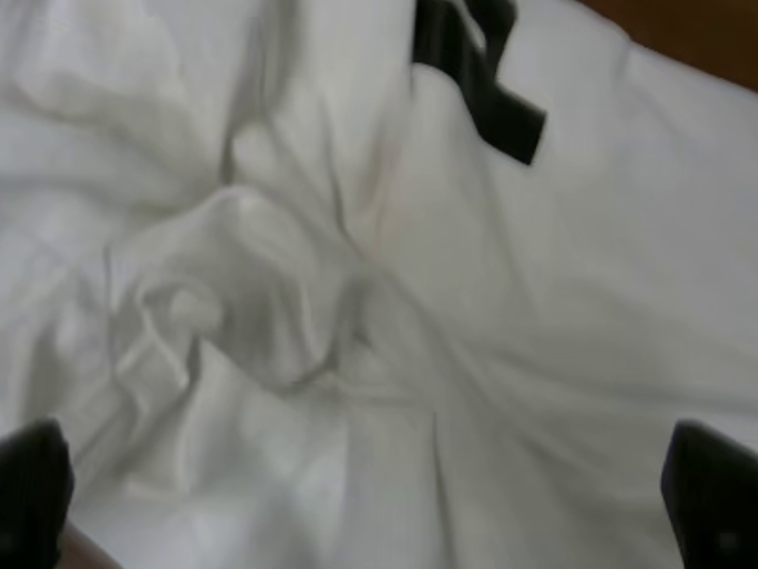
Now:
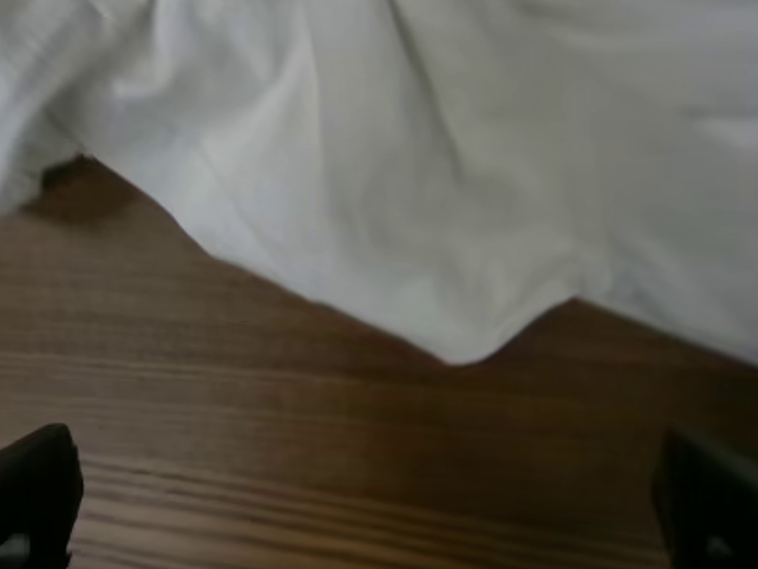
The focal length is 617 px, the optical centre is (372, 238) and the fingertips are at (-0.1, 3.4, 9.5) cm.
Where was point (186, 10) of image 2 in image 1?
[226, 412]
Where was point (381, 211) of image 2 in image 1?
out of view
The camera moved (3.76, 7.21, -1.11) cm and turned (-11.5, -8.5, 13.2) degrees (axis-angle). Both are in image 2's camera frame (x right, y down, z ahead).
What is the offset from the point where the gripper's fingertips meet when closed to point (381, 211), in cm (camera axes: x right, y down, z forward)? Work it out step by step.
Match in image 1: out of view, so can't triangulate
Estimated depth ~ 19.2 cm
Right of the camera = (x - centre x) * depth / focal length = (381 - 372) * 19.2 / 617 = 0.3 cm
Down from the camera = (y - centre y) * depth / focal length = (211 - 238) * 19.2 / 617 = -0.8 cm
From the fingertips = (right, down, depth) - fingertips = (0.3, -0.8, 19.2) - (-0.1, 3.4, 9.5) = (0.4, -4.2, 9.7) cm
Between the fingers? no
